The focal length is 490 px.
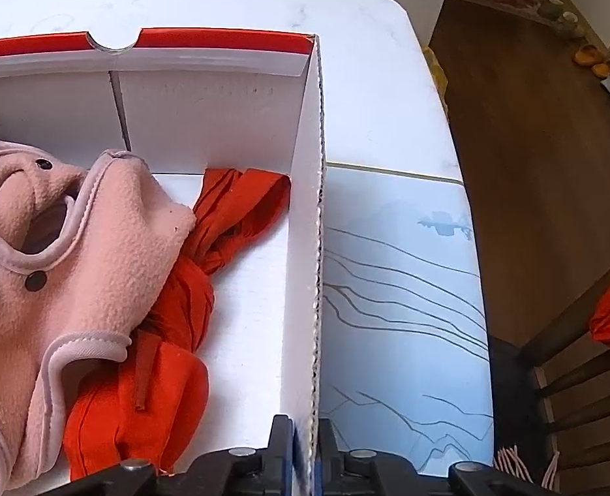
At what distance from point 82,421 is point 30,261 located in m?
0.079

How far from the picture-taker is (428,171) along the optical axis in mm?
328

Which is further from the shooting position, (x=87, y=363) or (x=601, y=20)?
(x=601, y=20)

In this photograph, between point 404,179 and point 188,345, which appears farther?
point 404,179

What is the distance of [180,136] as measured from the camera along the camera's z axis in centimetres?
27.1

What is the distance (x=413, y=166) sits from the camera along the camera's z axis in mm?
328

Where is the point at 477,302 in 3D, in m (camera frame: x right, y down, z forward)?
(0.102, 0.030, 0.276)

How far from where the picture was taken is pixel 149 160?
0.929ft

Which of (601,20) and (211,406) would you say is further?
(601,20)

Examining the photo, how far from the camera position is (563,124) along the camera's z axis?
5.338 feet

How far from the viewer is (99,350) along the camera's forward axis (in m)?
0.163

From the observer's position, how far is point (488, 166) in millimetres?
1406

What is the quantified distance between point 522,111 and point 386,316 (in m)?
1.635

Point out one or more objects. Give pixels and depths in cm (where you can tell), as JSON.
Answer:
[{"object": "red cloth", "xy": [181, 346], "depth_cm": 20.5}, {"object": "box", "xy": [311, 242]}, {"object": "table", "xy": [174, 6], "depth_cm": 41.2}, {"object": "pink fleece garment", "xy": [44, 294], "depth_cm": 20.3}]

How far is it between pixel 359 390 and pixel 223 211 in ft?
0.381

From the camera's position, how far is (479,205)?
1.308 metres

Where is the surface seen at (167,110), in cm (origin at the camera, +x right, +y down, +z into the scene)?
(-7.4, -7.7, 25.4)

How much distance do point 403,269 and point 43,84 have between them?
0.755 feet
